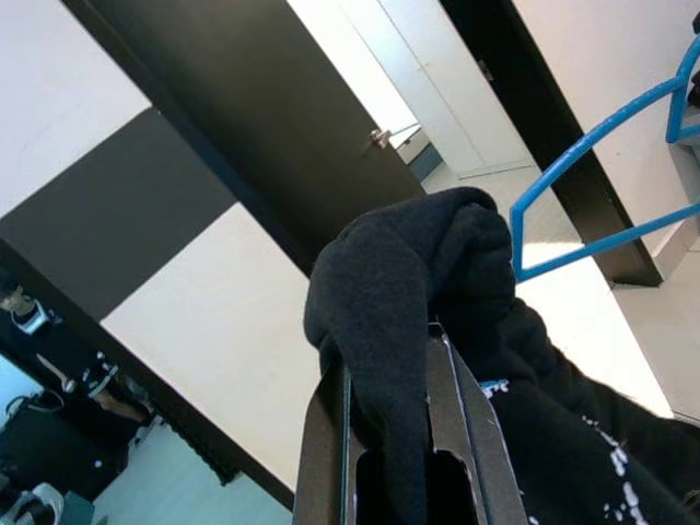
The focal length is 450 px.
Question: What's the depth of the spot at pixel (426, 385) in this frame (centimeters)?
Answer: Roughly 7.2 cm

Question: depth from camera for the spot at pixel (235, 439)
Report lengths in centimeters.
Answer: Roughly 89.9 cm

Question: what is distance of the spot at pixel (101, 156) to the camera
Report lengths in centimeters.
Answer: Roughly 81.2 cm

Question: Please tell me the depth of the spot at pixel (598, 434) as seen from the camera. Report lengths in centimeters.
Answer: Roughly 10.3 cm

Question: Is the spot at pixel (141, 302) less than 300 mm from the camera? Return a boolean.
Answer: False

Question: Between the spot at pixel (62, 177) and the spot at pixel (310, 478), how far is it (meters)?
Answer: Roughly 0.900 m

